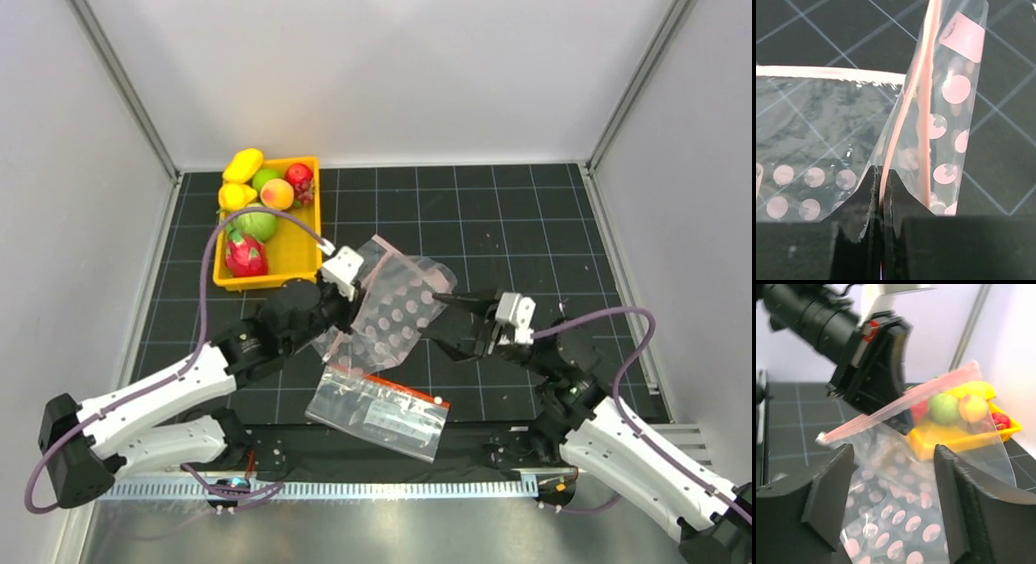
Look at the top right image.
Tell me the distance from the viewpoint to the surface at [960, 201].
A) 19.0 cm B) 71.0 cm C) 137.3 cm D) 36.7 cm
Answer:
D)
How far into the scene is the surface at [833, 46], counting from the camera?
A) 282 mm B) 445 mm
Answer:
B)
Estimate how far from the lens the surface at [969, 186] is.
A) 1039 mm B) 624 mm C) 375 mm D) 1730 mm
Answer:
C)
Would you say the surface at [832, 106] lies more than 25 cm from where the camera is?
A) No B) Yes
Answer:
B)
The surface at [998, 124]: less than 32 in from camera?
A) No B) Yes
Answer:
B)
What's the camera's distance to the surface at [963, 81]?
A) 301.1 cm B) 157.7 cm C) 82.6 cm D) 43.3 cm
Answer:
D)
